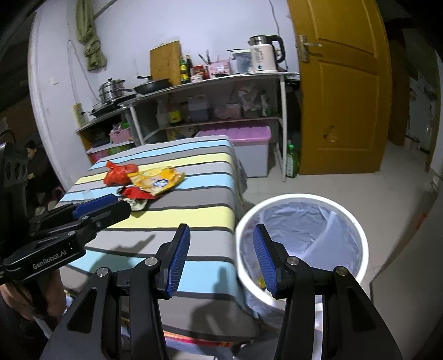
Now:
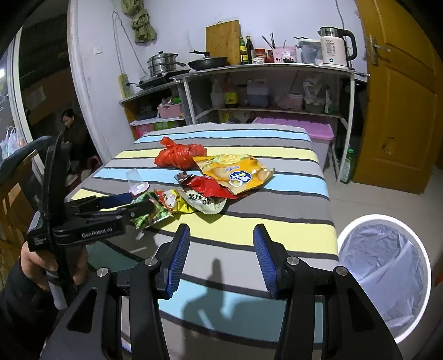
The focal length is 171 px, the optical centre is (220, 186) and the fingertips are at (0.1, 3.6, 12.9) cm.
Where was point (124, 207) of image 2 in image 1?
[86, 215]
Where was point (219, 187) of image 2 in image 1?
[141, 192]
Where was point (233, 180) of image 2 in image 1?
[155, 187]
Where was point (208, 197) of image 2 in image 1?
[135, 200]
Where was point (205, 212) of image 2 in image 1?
[132, 210]
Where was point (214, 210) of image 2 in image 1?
[138, 208]
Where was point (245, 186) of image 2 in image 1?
[162, 189]
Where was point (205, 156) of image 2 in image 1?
[137, 172]
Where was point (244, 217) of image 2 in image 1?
[159, 210]
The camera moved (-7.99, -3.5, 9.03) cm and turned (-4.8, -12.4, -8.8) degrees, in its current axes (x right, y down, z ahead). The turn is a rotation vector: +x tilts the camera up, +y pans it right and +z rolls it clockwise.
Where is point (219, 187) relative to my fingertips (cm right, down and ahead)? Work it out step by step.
Same point in image 1: (141, 192)
Lens distortion: too large to triangulate
Estimated depth ≈ 23.6 cm
Right of the camera = (x − centre x) × depth / focal length = (219 − 220) × 23.6 / 171 = -0.1 cm
Down from the camera = (y − centre y) × depth / focal length = (187 − 186) × 23.6 / 171 = 0.1 cm
Offset = (right, down, depth) − fingertips = (-0.1, 0.1, 23.6) − (0.1, 3.6, 12.9) = (-0.2, -3.5, 10.7) cm
Would closing now pinch that exact spot? no
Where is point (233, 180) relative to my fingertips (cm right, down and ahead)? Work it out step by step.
Same point in image 1: (155, 187)
Lens distortion: too large to triangulate
Estimated depth ≈ 27.3 cm
Right of the camera ≈ 2.0 cm
Down from the camera ≈ -0.8 cm
Offset = (right, down, depth) − fingertips = (2.0, -0.8, 27.3) − (0.1, 3.6, 12.9) = (1.9, -4.4, 14.4) cm
Would closing now pinch that exact spot? no
